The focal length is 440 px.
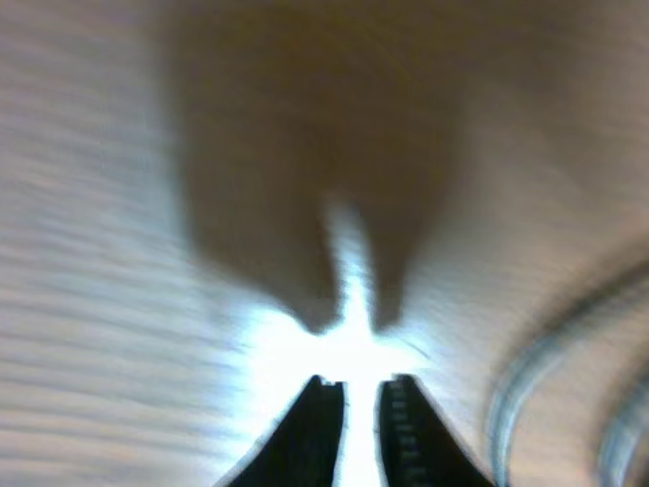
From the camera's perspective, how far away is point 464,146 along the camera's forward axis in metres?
0.09

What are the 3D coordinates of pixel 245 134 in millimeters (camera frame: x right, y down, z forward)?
(-15, -21, 87)

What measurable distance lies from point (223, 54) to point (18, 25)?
3.4cm

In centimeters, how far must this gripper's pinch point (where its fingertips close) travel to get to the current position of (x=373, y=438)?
3.4

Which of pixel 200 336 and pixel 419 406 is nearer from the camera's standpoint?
pixel 419 406

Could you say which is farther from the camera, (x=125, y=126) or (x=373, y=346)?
(x=373, y=346)

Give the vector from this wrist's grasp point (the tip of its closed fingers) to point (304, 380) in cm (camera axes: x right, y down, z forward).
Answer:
(-1.2, 0.1, 1.8)

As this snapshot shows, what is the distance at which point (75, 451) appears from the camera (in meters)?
0.12

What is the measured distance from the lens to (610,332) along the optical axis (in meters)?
0.11

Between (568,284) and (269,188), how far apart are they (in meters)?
0.07

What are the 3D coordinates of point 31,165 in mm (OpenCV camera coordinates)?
(-56, -15, 90)

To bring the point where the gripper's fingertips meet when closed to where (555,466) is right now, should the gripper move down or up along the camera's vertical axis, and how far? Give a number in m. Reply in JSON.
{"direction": "down", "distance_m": 0.035}

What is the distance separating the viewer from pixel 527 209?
0.307ft

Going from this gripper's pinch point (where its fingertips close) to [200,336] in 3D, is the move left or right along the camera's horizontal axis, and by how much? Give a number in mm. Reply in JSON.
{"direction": "left", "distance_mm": 37}

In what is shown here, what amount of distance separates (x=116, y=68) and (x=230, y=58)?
0.02 m

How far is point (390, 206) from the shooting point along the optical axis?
0.09 meters

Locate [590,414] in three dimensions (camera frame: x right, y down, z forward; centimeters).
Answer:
(7.7, 4.9, 11.9)

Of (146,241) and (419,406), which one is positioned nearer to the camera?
(419,406)

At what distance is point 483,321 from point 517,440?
0.149 feet

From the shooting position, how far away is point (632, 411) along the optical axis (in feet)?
0.39

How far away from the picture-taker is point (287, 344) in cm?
10.8

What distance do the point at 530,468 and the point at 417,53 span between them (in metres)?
0.12

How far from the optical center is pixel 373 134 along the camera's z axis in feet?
0.29

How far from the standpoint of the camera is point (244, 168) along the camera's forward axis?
0.09m
